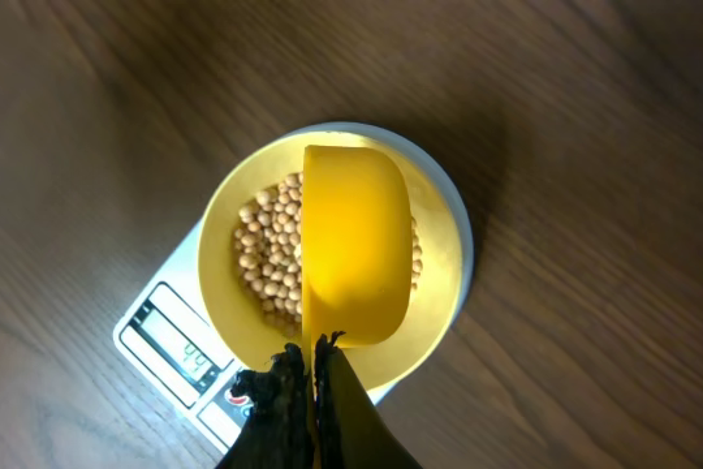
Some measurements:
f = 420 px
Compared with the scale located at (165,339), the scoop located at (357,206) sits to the right in the photo.
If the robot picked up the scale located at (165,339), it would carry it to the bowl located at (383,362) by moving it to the right in the frame.
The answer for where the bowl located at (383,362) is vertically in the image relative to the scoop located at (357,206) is down.
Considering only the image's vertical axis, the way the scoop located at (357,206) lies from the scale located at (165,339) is up.
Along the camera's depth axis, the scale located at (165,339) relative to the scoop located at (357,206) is farther.
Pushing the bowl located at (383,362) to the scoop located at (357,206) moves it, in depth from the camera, closer
